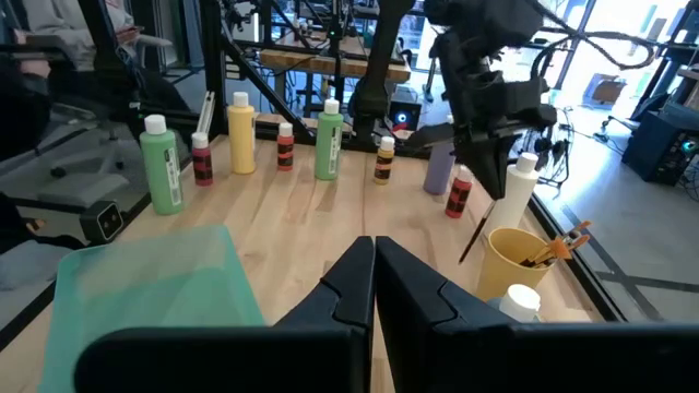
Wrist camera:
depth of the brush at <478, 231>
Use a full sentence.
Measured from the camera, the brush at <478, 231> is 0.534 m away.

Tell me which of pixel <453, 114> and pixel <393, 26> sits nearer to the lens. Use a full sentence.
Of pixel <453, 114> and pixel <393, 26>, the camera is closer to pixel <453, 114>.

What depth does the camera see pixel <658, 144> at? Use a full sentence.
Looking through the camera, pixel <658, 144> is about 2.803 m away.

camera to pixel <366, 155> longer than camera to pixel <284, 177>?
yes

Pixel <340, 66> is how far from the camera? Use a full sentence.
Relative to the camera, pixel <340, 66> sits at a depth of 1.686 m.

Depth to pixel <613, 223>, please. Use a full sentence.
From the look of it, pixel <613, 223> is 2.303 m from the camera.

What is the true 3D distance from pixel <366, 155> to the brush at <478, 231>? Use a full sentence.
Between pixel <366, 155> and the brush at <478, 231>, the distance is 0.405 m.

